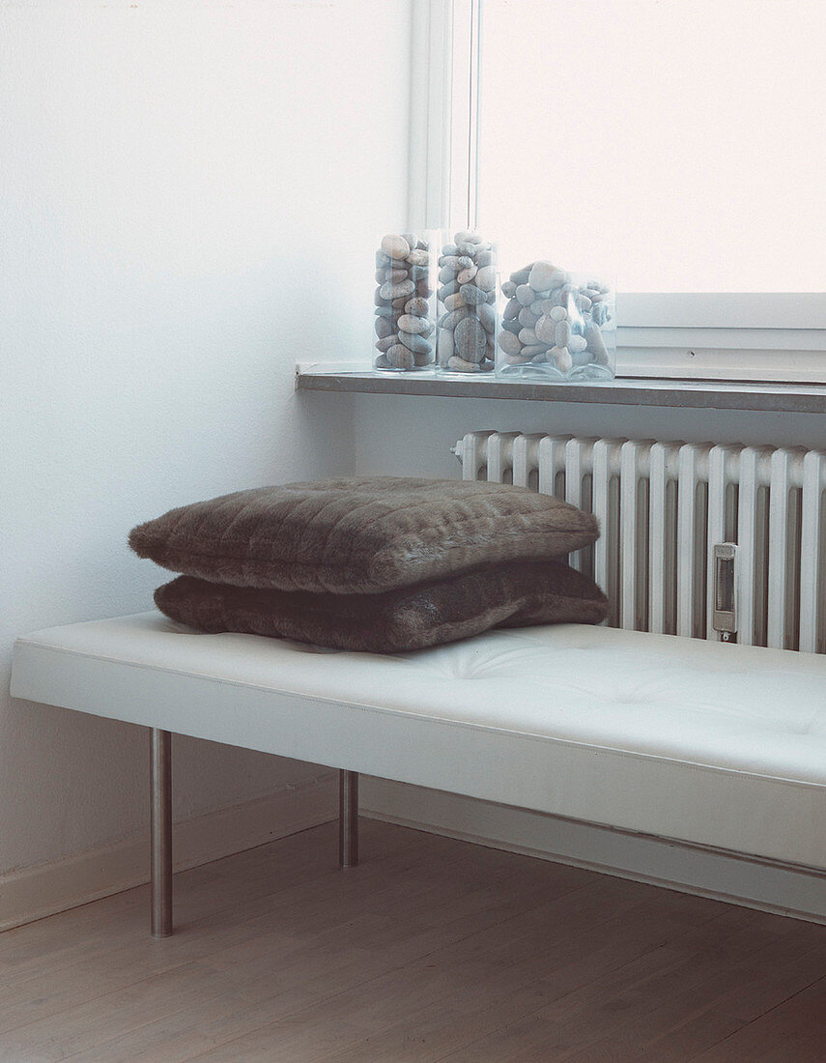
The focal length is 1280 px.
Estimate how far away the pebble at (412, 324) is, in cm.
208.4
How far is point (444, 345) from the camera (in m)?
2.064
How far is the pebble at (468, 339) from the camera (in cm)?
203.7
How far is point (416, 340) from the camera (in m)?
2.096
